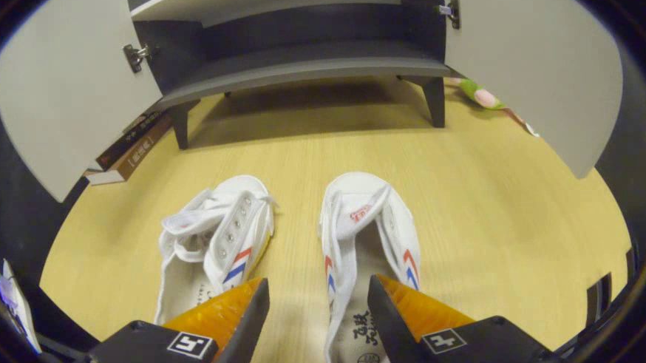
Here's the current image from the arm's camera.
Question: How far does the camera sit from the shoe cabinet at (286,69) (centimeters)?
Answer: That's 29.2 centimeters.

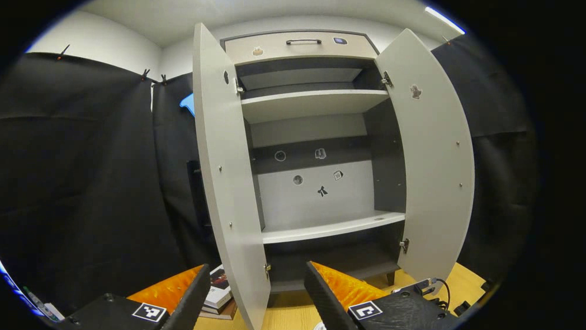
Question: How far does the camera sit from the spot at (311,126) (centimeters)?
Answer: That's 75.1 centimeters.

